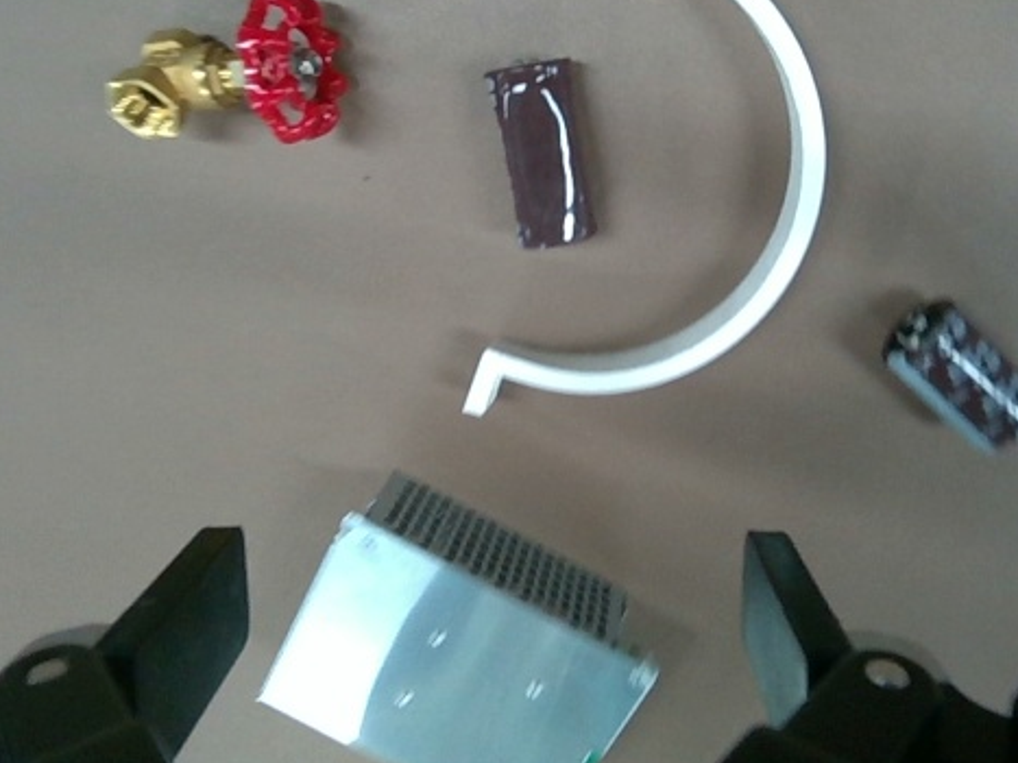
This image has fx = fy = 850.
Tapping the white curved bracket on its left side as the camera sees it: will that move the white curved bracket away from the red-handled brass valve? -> yes
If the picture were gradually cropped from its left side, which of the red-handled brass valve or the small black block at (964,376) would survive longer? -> the small black block
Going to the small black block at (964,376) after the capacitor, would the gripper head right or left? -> right
